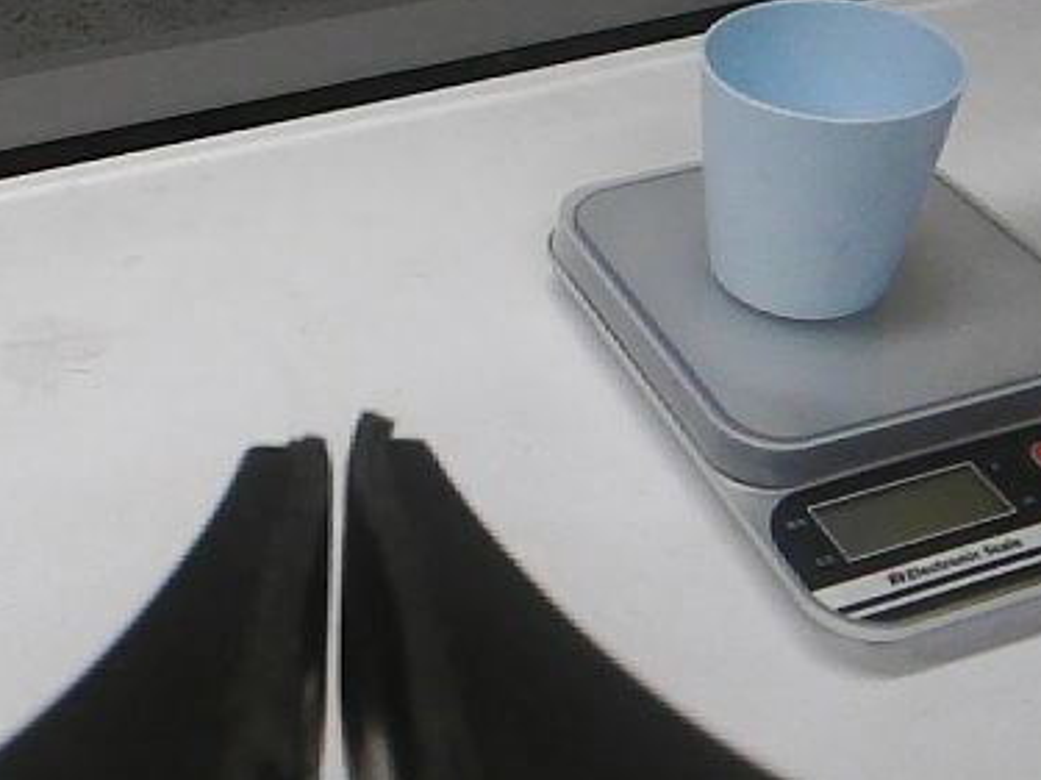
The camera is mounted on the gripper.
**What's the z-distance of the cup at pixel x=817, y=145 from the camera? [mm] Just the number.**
387

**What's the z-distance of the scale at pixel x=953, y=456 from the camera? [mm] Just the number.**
407

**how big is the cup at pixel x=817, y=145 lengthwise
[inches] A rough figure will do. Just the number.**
4

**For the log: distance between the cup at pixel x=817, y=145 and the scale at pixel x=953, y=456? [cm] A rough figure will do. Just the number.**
10

